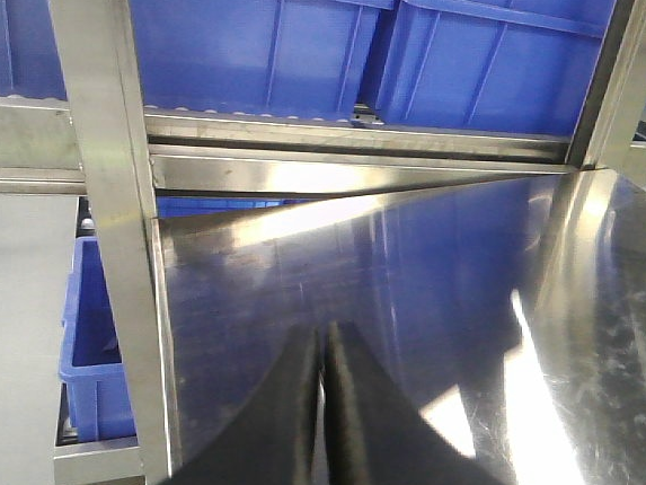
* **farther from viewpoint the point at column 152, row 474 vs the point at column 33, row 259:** the point at column 33, row 259
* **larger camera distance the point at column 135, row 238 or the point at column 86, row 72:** the point at column 135, row 238
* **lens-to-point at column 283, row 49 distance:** 68cm
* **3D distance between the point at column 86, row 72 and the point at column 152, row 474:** 55cm
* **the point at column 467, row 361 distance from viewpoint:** 44cm
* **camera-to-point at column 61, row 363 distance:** 77cm
